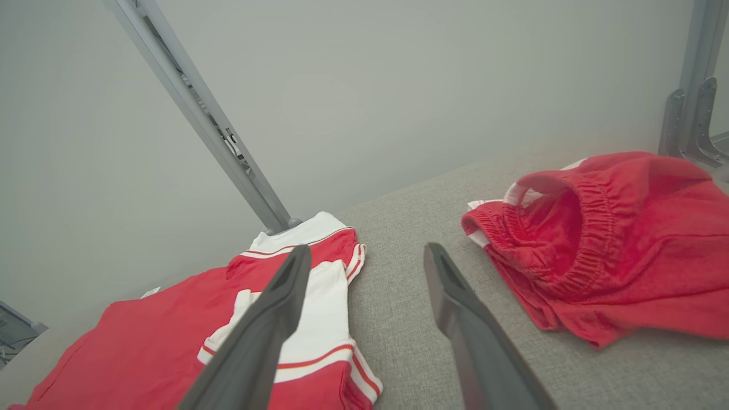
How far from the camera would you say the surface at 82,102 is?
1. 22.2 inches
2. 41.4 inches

1

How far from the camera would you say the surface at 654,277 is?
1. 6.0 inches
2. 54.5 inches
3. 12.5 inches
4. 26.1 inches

1

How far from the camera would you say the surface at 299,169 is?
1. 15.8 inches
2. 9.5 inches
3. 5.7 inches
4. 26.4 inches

4

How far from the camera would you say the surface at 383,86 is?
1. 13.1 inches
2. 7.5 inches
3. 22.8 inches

3

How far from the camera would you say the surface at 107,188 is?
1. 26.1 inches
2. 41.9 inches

1

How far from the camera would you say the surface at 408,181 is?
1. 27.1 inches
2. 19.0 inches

1

